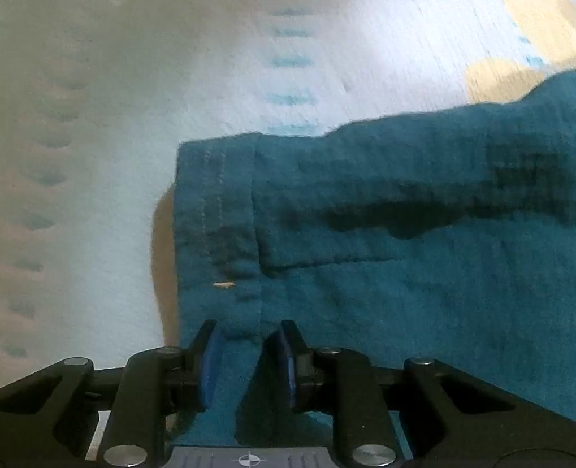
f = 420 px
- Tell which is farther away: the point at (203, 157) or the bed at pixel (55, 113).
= bed at pixel (55, 113)
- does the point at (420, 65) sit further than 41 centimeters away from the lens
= No
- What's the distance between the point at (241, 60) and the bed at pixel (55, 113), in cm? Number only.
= 11.6
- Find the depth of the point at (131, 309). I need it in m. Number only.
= 0.171
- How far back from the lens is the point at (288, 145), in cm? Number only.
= 16.0
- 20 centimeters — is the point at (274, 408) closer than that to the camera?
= Yes
